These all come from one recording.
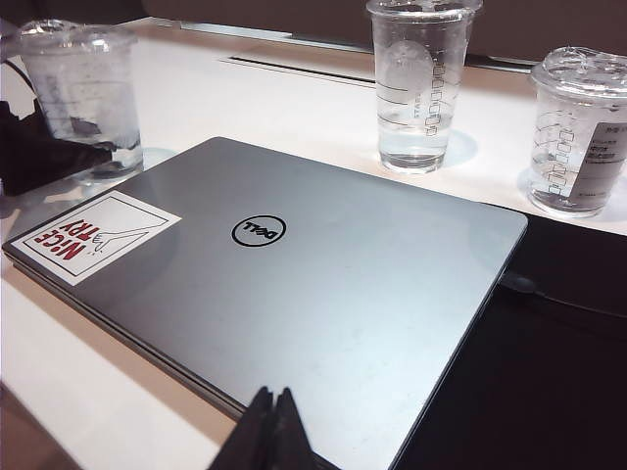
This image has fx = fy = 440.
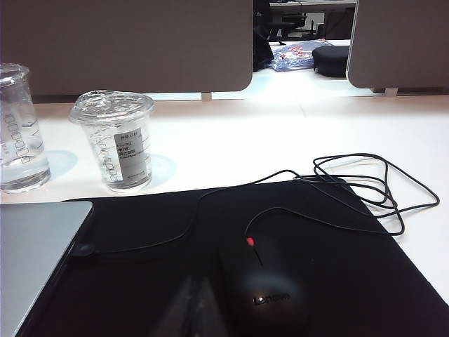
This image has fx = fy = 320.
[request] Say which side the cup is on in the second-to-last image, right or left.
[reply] Right
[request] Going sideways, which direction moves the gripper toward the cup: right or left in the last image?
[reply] Left
